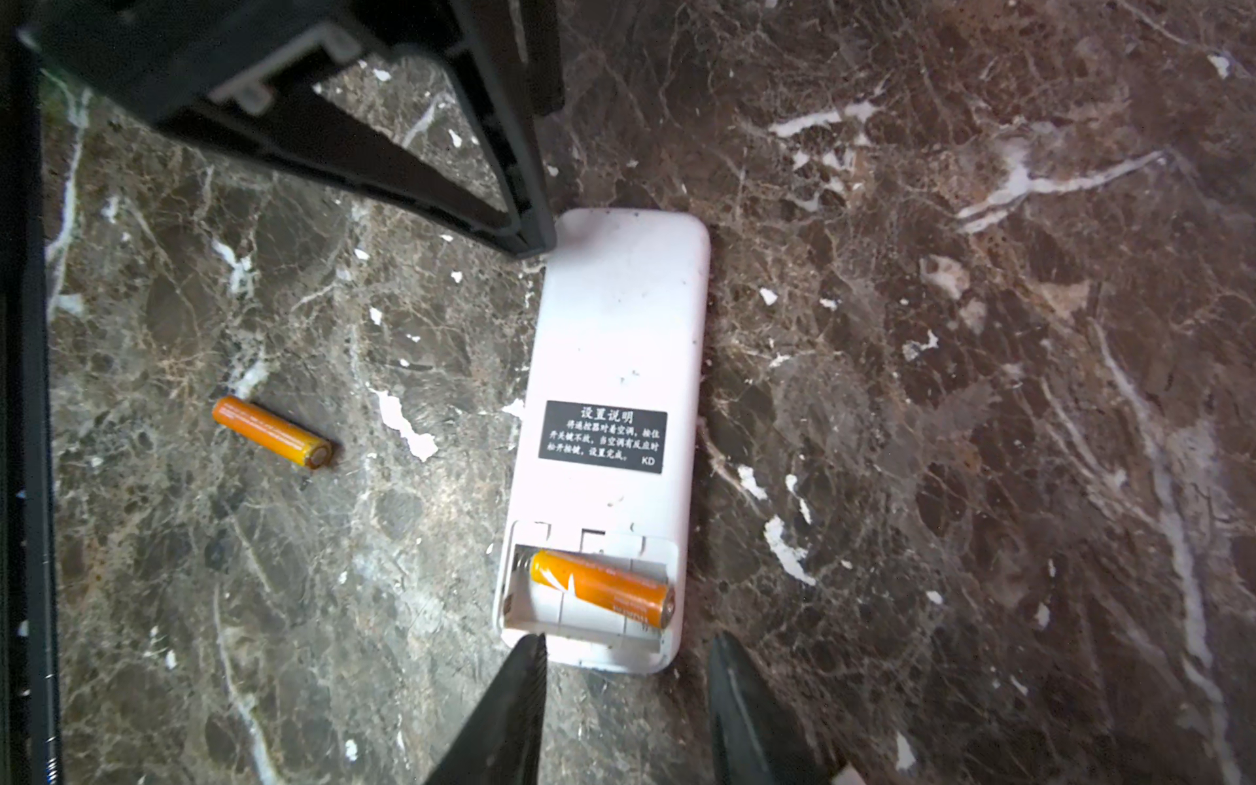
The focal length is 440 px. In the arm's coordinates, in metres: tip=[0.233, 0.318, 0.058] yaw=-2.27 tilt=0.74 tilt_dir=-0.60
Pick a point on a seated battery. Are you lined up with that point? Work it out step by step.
Seated battery: at (602, 587)
Going straight down, the gripper lands at: (628, 630)
Error right in the image ≈ -0.007 m
Error up in the image ≈ 0.011 m
Image right, in the arm's axes = (cos(yaw), sin(yaw)) = (cos(-2.27), sin(-2.27)) = (-0.644, -0.765)
Image up, in the arm's axes = (-sin(yaw), cos(yaw)) = (0.765, -0.644)
Move = error right · image right + error up · image up = -0.007 · (-0.644, -0.765) + 0.011 · (0.765, -0.644) = (0.013, -0.002) m
Goal = tip + move = (0.233, 0.318) + (0.013, -0.002) = (0.246, 0.316) m
Length of the move = √(0.013² + (-0.002)²) = 0.013 m
Lined up (within 0.02 m)? 0.013 < 0.02, so yes
